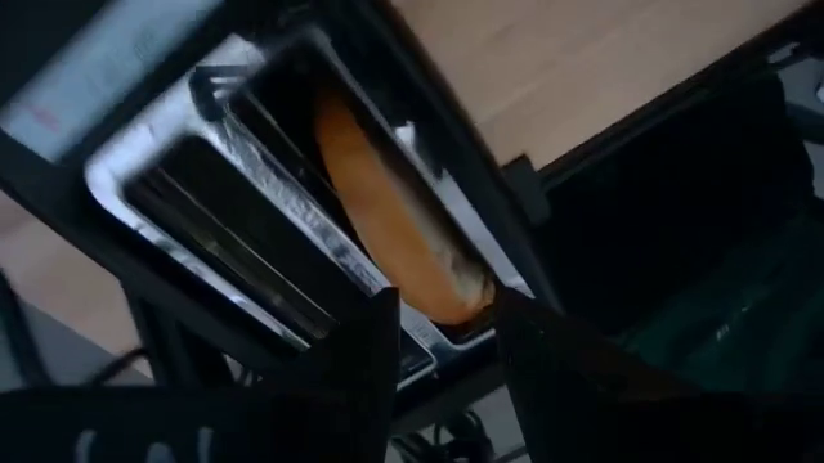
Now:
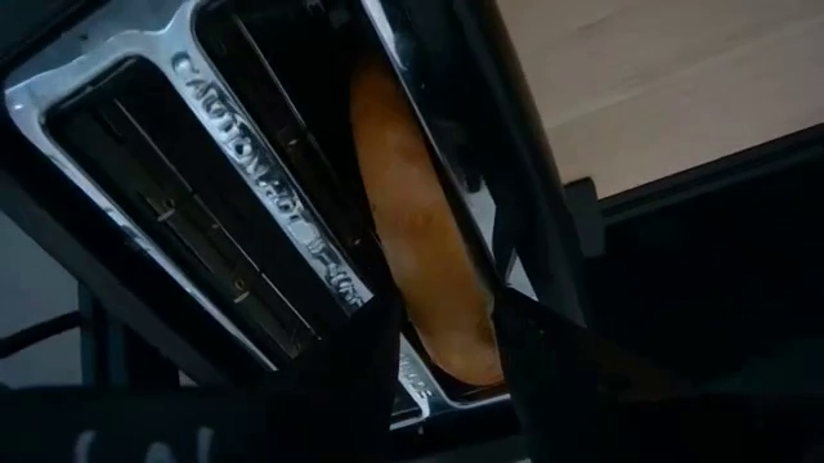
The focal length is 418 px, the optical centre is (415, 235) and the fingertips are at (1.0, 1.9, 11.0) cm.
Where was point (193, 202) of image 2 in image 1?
[226, 233]
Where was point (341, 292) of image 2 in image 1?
[362, 279]
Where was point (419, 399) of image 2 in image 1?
[428, 348]
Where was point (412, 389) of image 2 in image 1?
[422, 340]
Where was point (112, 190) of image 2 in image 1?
[171, 232]
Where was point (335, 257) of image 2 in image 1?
[350, 252]
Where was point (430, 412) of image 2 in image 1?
[438, 359]
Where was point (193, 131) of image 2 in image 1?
[230, 176]
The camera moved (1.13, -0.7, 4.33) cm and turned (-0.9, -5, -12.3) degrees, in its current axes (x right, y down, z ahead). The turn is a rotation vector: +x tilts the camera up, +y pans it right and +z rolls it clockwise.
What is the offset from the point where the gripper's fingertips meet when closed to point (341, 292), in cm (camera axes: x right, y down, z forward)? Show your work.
Match in image 1: (362, 279)
Lens distortion: small
With the camera's turn undone = (362, 279) rotated by (0.9, 5, 12.3) degrees = (391, 264)
Shift in x = 391 - 341 = 50 px
Pixels from centre = 391 - 415 = -24 px
Depth = (focal length * move right - pixels from centre * move ahead) / shift = (418 * 1.13 - (-24) * 4.33) / 50 = (472.34 - (-103.92)) / 50 = 576.26 / 50 = 11.5 cm
Right of the camera = (x - centre x) * depth / focal length = (341 - 415) * 11.5 / 418 = -2.0 cm
Down from the camera = (y - centre y) * depth / focal length = (292 - 235) * 11.5 / 418 = 1.6 cm
From the fingertips = (right, down, depth) - fingertips = (-2.0, 1.6, 11.5) - (1.0, 1.9, 11.0) = (-3.0, -0.3, 0.5) cm
Between the fingers? maybe
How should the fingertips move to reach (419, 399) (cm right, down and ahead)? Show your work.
Match in image 1: (428, 348)
Lens distortion: small
With the camera's turn undone = (428, 348) rotated by (0.9, 5, 12.3) degrees = (441, 346)
Shift in y = 346 - 399 = -53 px
Pixels from centre = 346 - 235 = 111 px
Depth = (focal length * move down - pixels from centre * move ahead) / shift = (418 * (-0.7) - 111 * 4.33) / (-53) = (-292.6 - 480.63) / (-53) = -773.23 / (-53) = 14.6 cm
Right of the camera = (x - centre x) * depth / focal length = (419 - 415) * 14.6 / 418 = 0.1 cm
Down from the camera = (y - centre y) * depth / focal length = (399 - 235) * 14.6 / 418 = 5.7 cm
From the fingertips = (right, down, depth) - fingertips = (0.1, 5.7, 14.6) - (1.0, 1.9, 11.0) = (-0.9, 3.8, 3.6) cm
Between the fingers? no
